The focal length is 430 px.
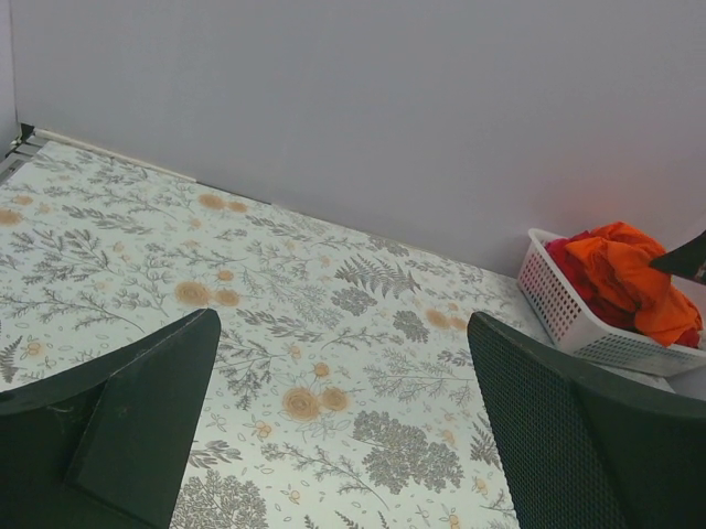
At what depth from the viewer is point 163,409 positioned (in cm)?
10.6

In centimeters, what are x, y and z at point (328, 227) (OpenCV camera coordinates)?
(-2.7, -6.9, 73.5)

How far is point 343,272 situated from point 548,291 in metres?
0.366

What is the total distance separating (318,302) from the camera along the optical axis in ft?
1.912

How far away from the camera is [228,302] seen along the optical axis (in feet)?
1.700

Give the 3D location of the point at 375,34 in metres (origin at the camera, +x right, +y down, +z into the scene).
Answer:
(0.044, -0.327, 0.600)

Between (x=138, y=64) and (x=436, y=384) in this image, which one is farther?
(x=138, y=64)

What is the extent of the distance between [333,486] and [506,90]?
1.985ft

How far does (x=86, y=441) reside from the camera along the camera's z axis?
7.5 cm

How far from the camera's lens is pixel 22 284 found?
1.396ft

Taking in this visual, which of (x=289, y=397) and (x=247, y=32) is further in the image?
(x=247, y=32)

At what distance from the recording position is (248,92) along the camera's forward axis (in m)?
0.633

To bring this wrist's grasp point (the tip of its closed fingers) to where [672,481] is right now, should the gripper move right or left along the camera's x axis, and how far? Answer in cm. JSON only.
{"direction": "right", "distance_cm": 4.5}

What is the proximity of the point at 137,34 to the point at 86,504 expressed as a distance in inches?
25.65

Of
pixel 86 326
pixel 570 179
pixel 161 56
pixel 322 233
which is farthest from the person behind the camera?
pixel 570 179

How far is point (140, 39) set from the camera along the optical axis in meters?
0.576

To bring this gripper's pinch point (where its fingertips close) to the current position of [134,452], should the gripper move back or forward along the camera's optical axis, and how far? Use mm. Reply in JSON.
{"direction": "back", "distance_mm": 57}

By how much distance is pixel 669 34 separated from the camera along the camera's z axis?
63.4 cm

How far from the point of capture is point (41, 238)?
47.8 cm

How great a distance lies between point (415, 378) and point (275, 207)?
0.358 metres

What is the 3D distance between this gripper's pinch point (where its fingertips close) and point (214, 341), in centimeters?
4.3

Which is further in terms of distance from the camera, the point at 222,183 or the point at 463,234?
the point at 463,234

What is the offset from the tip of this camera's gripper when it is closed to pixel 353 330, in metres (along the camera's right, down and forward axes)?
(0.013, 0.063, 0.420)

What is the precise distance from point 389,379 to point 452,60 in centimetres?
46.5

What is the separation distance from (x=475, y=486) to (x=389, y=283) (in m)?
0.313

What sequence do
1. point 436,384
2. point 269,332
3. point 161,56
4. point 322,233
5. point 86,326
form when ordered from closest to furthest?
1. point 86,326
2. point 269,332
3. point 436,384
4. point 161,56
5. point 322,233

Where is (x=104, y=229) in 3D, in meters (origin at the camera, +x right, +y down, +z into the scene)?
(-0.293, -0.047, 0.524)
